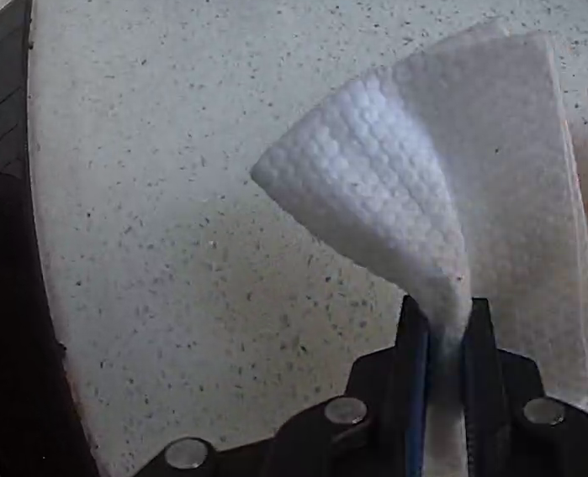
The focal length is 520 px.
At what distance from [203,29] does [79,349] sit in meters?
0.17

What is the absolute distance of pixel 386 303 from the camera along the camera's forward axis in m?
0.18

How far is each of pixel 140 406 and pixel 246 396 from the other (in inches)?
1.92

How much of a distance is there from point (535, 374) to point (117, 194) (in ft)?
0.67

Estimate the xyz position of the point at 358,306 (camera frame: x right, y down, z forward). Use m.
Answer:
(0.023, 0.025, 0.185)

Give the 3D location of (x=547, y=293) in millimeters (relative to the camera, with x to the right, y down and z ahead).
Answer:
(62, 15, 117)

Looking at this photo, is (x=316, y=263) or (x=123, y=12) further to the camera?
(x=123, y=12)

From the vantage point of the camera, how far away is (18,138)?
0.27 metres

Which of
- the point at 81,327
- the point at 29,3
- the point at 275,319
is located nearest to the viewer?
the point at 275,319

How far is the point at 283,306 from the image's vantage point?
194 millimetres

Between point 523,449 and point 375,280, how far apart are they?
0.12 meters

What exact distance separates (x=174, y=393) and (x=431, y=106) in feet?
0.48

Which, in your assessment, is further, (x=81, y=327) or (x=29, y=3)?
(x=29, y=3)

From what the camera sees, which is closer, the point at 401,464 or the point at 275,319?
the point at 401,464

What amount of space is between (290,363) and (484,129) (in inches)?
4.39

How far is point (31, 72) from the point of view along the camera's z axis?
0.30 metres

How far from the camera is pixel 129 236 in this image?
8.96 inches

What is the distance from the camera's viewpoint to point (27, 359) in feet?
0.71

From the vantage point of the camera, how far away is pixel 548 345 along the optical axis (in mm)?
119

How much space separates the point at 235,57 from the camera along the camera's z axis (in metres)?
0.24

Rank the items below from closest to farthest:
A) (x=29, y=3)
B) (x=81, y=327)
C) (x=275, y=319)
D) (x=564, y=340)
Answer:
(x=564, y=340) → (x=275, y=319) → (x=81, y=327) → (x=29, y=3)

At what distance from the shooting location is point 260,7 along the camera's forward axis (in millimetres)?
254

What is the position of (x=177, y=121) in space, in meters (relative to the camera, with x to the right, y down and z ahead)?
(-0.058, -0.054, 0.242)
